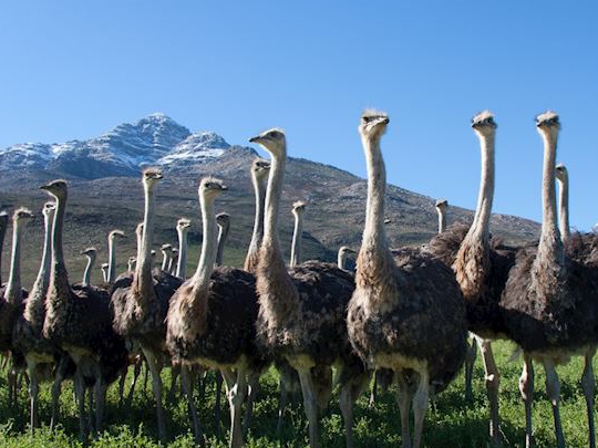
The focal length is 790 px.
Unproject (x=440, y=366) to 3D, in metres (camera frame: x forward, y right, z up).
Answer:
(6.93, 1.25, -1.27)

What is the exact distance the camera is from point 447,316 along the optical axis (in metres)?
6.93

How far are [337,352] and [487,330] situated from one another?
150 centimetres

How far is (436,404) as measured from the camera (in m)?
10.3

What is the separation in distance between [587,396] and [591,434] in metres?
0.44

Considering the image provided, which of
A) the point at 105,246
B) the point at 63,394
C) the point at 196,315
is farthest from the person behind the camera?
the point at 105,246

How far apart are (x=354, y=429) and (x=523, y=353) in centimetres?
270

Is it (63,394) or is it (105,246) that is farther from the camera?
(105,246)

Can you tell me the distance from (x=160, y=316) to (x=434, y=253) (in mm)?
3300

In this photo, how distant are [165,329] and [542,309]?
448 centimetres

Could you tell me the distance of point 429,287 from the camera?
695 centimetres

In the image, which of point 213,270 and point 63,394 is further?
point 63,394

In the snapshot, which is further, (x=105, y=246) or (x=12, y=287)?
(x=105, y=246)

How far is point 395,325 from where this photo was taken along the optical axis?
6.69 m

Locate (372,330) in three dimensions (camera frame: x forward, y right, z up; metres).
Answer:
(6.77, 0.64, -0.92)

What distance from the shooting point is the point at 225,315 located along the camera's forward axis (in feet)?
27.2

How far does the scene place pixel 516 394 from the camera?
417 inches

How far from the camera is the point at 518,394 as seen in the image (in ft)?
34.6

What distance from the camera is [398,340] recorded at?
666cm

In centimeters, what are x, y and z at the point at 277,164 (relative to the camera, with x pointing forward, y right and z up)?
(844, -23, 64)

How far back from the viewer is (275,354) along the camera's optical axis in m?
7.82

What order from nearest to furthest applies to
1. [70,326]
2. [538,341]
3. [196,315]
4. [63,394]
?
[538,341] → [196,315] → [70,326] → [63,394]

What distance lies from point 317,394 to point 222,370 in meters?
1.05
